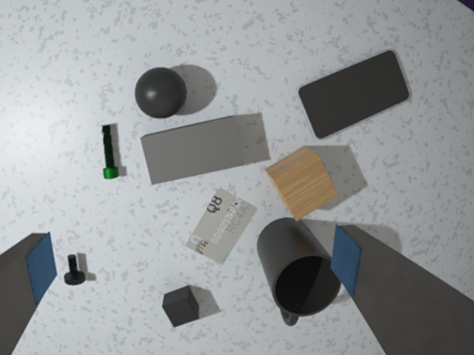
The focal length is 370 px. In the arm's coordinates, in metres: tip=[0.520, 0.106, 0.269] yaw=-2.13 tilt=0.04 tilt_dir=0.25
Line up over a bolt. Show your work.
Bolt: at (108, 154)
Spot straight below the gripper: (199, 147)
Gap right in the picture ≈ -0.105 m
Gap up in the picture ≈ -0.008 m
Picture right, in the arm's axes = (cos(yaw), sin(yaw)) = (cos(-2.13), sin(-2.13)) = (-0.531, -0.848)
Picture up, in the arm's axes = (-sin(yaw), cos(yaw)) = (0.848, -0.531)
Move = gap right · picture right + gap up · picture up = -0.105 · (-0.531, -0.848) + (-0.008) · (0.848, -0.531) = (0.049, 0.093) m
Target = tip + move = (0.520, 0.106) + (0.049, 0.093) = (0.569, 0.199) m
Distance to move = √(0.049² + 0.093²) = 0.105 m
Lined up before moving (within 0.02 m)? 0.105 ≥ 0.02, so no
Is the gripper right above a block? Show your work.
Block: at (192, 149)
Spot straight below the gripper: (199, 147)
Gap right in the picture ≈ -0.006 m
Gap up in the picture ≈ -0.001 m
Picture right, in the arm's axes = (cos(yaw), sin(yaw)) = (cos(-2.13), sin(-2.13)) = (-0.531, -0.848)
Picture up, in the arm's axes = (-sin(yaw), cos(yaw)) = (0.848, -0.531)
Move = gap right · picture right + gap up · picture up = -0.006 · (-0.531, -0.848) + (-0.001) · (0.848, -0.531) = (0.002, 0.006) m
Target = tip + move = (0.520, 0.106) + (0.002, 0.006) = (0.522, 0.112) m
Distance to move = √(0.002² + 0.006²) = 0.006 m
Lined up (within 0.02 m)? 0.006 < 0.02, so yes
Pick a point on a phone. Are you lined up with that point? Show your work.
Phone: at (352, 94)
Spot straight below the gripper: (199, 147)
Gap right in the picture ≈ 0.186 m
Gap up in the picture ≈ 0.060 m
Picture right, in the arm's axes = (cos(yaw), sin(yaw)) = (cos(-2.13), sin(-2.13)) = (-0.531, -0.848)
Picture up, in the arm's axes = (-sin(yaw), cos(yaw)) = (0.848, -0.531)
Move = gap right · picture right + gap up · picture up = 0.186 · (-0.531, -0.848) + 0.060 · (0.848, -0.531) = (-0.048, -0.190) m
Target = tip + move = (0.520, 0.106) + (-0.048, -0.190) = (0.472, -0.084) m
Distance to move = √((-0.048)² + (-0.190)²) = 0.196 m
Lined up (within 0.02 m)? 0.196 ≥ 0.02, so no
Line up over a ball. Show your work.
Ball: at (160, 92)
Spot straight below the gripper: (199, 147)
Gap right in the picture ≈ -0.036 m
Gap up in the picture ≈ 0.060 m
Picture right, in the arm's axes = (cos(yaw), sin(yaw)) = (cos(-2.13), sin(-2.13)) = (-0.531, -0.848)
Picture up, in the arm's axes = (-sin(yaw), cos(yaw)) = (0.848, -0.531)
Move = gap right · picture right + gap up · picture up = -0.036 · (-0.531, -0.848) + 0.060 · (0.848, -0.531) = (0.070, -0.001) m
Target = tip + move = (0.520, 0.106) + (0.070, -0.001) = (0.590, 0.105) m
Distance to move = √(0.070² + (-0.001)²) = 0.070 m
Lined up before moving (within 0.02 m)? 0.070 ≥ 0.02, so no
